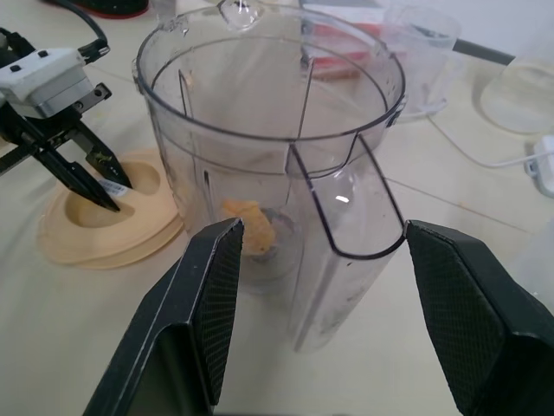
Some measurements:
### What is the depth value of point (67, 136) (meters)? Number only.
0.269

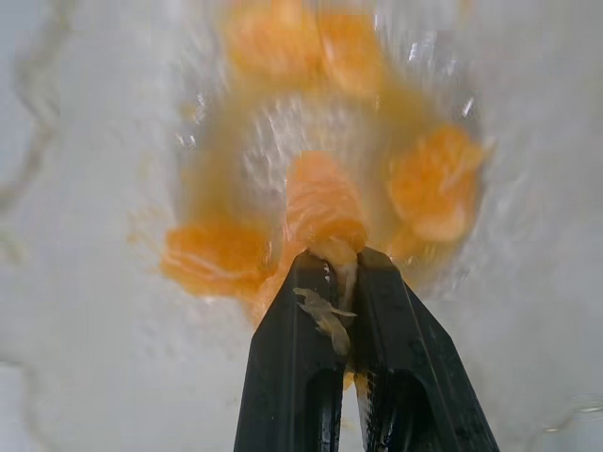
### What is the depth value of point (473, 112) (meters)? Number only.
0.155

